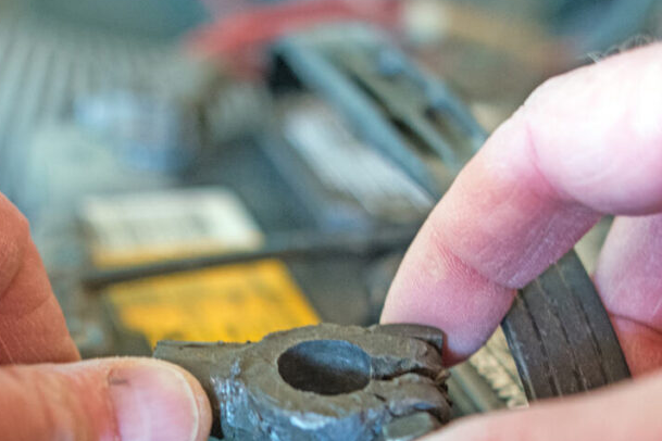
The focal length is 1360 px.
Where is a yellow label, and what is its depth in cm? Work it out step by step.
Location: (213, 302)
Edges: (115, 306), (307, 300)
Size in pixels = sqrt((307 - 115)^2 + (306 - 300)^2) = 192 px
Actual size: about 5.0 cm
Distance from the camera = focal length * actual size / size in pixels = 1360 * 5.0 / 192 = 35.4 cm
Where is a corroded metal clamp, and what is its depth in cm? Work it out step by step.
Location: (319, 391)
Edges: (154, 355), (444, 387)
Size in pixels = sqrt((444 - 154)^2 + (387 - 355)^2) = 292 px
Actual size: about 5.0 cm
Distance from the camera = focal length * actual size / size in pixels = 1360 * 5.0 / 292 = 23.3 cm
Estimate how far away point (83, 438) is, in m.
0.221
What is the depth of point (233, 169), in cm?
46.7
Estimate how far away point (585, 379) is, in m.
0.250
